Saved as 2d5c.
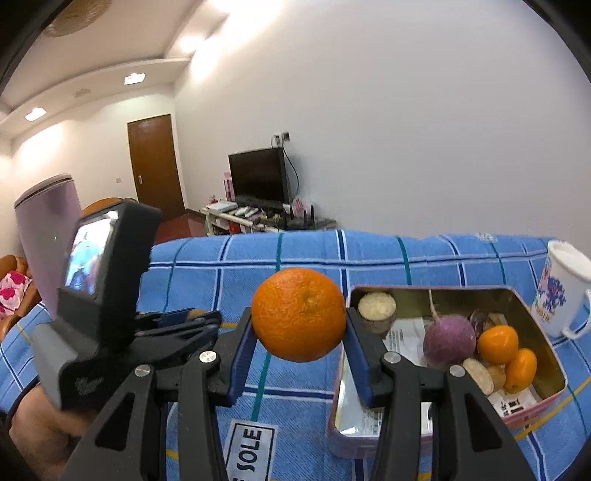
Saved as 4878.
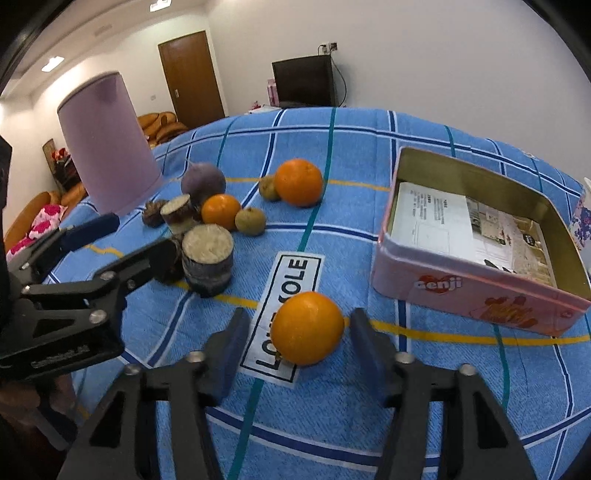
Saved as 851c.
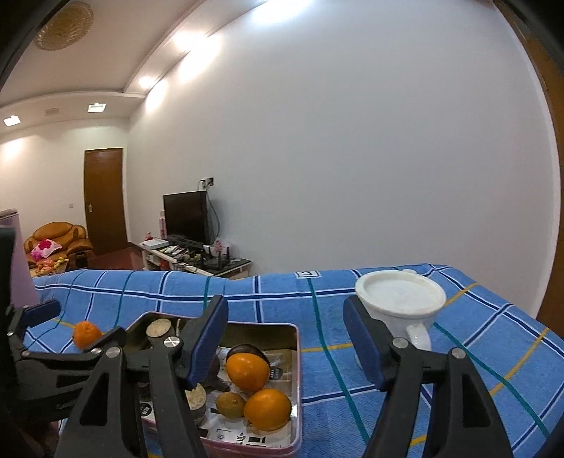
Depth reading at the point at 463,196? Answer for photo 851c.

approx. 776 mm

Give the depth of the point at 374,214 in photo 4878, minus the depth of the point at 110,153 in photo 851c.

-2830 mm

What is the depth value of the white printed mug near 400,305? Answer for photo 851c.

approx. 171 mm

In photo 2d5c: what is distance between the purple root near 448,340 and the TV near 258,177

approx. 1893 mm

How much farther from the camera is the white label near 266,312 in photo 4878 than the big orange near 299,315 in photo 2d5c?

49 mm

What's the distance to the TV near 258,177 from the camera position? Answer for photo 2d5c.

approx. 1829 mm

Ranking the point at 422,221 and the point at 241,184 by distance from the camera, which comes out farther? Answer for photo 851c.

the point at 241,184

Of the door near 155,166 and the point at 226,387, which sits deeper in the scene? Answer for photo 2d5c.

the door near 155,166

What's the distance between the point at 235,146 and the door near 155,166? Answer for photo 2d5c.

approx. 2411 mm

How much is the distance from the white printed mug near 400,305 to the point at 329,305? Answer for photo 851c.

approx. 128 mm

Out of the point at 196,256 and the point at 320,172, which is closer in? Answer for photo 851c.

the point at 320,172

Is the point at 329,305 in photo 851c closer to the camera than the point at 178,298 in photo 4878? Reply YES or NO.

NO

